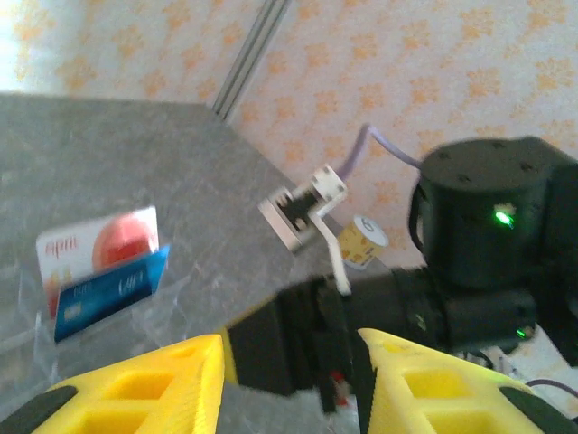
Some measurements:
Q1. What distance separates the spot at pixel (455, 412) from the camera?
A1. 5.7 cm.

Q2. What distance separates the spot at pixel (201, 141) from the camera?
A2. 65.4 cm.

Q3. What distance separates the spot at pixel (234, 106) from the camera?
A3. 81.8 cm.

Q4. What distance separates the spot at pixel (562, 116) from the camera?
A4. 54.8 cm.

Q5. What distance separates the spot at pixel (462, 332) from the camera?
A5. 19.7 cm.

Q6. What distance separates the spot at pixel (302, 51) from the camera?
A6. 72.3 cm.

